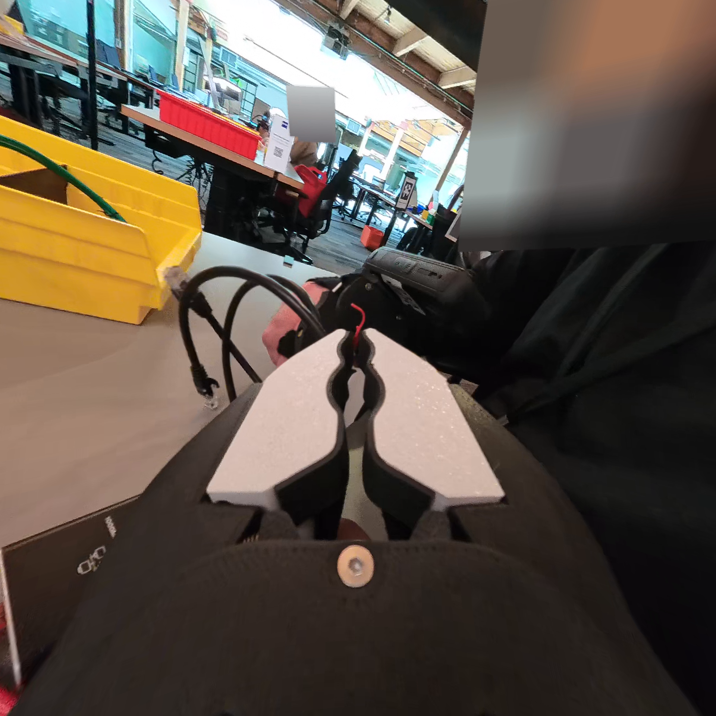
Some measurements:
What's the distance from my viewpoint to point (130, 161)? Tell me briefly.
Somewhere near 343.5 centimeters.
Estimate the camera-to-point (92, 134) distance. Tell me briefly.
263.1 centimeters, roughly.
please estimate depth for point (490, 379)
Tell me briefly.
Somewhere near 34.0 centimeters.
